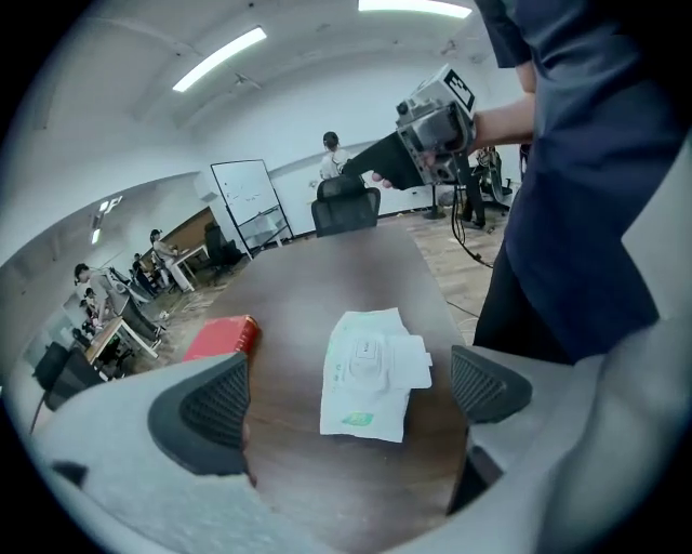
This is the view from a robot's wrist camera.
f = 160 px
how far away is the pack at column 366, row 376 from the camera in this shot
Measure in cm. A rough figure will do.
Roughly 21 centimetres.
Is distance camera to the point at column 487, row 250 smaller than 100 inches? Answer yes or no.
yes
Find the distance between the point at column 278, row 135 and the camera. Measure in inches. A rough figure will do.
Depth: 90 inches.
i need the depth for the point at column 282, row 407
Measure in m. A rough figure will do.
0.22 metres, roughly.
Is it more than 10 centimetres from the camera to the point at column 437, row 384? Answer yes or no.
yes
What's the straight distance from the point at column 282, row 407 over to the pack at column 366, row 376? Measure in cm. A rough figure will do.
About 16 centimetres, straight-line.
